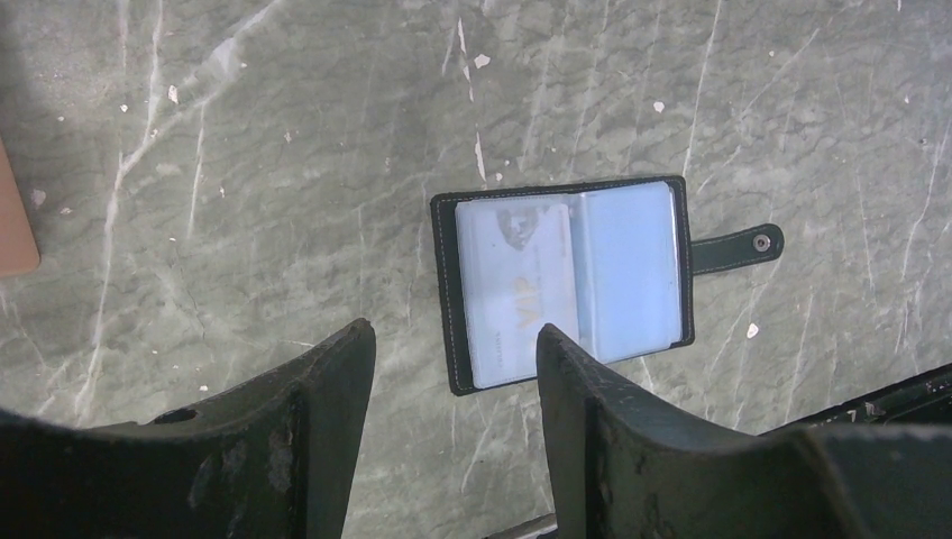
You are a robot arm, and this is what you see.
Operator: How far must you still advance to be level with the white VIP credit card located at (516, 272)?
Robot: 79 mm from the fingertips.
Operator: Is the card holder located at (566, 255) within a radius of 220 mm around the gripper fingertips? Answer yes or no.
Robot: Yes.
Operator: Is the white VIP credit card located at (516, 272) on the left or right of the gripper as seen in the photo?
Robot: Should be right.
